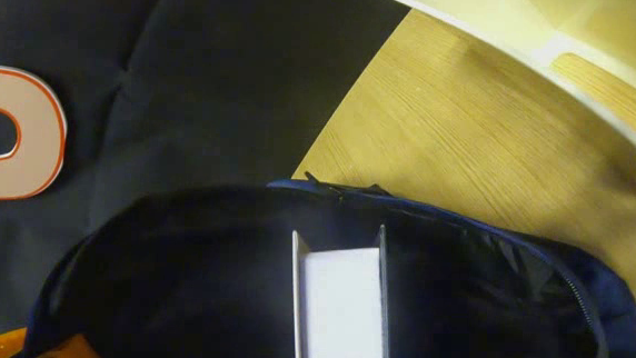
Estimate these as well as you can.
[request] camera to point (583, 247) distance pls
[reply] I'd estimate 20.7 centimeters.
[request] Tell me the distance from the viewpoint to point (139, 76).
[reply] Its depth is about 37.5 centimeters.
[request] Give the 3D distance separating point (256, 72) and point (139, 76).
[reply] I'd say 14.9 centimeters.
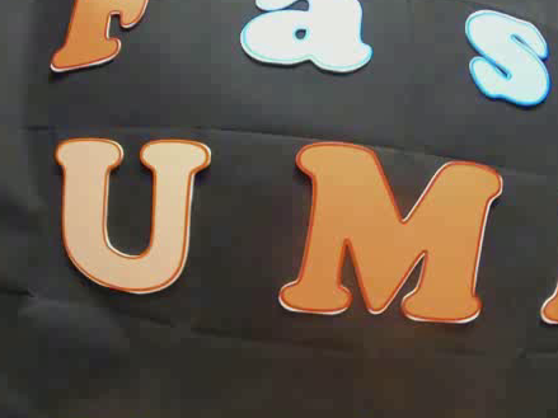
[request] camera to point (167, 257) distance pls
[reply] I'd estimate 69.9 centimeters.
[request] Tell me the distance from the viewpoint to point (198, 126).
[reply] Its depth is about 69.6 centimeters.
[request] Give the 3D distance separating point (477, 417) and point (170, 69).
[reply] I'd say 99.8 centimeters.
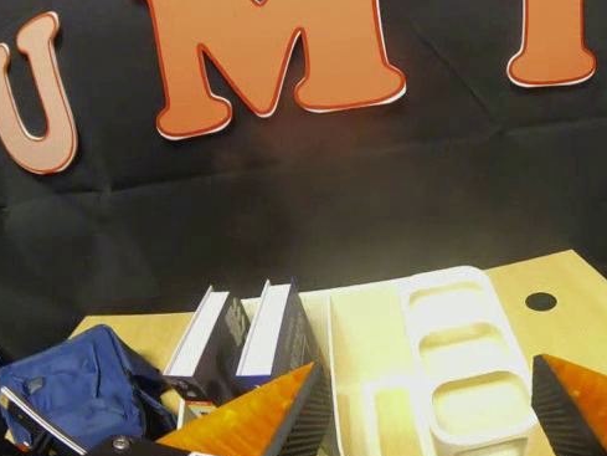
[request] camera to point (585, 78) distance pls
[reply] I'd estimate 46.2 centimeters.
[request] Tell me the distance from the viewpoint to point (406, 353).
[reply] Its depth is about 49.5 centimeters.
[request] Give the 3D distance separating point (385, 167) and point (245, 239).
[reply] I'd say 27.6 centimeters.
